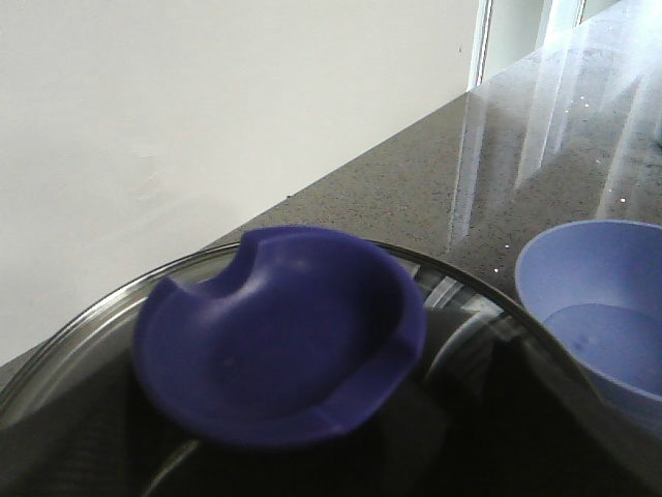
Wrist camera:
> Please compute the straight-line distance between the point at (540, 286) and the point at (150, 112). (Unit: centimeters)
About 29.5 cm, straight-line.
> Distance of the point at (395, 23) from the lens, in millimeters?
538 mm from the camera.
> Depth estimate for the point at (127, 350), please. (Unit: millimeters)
The point at (127, 350) sits about 96 mm away.
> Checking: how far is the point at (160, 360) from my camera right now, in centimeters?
Approximately 9.6 cm.
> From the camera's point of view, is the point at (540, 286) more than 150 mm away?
yep
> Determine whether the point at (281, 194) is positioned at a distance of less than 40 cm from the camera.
nope
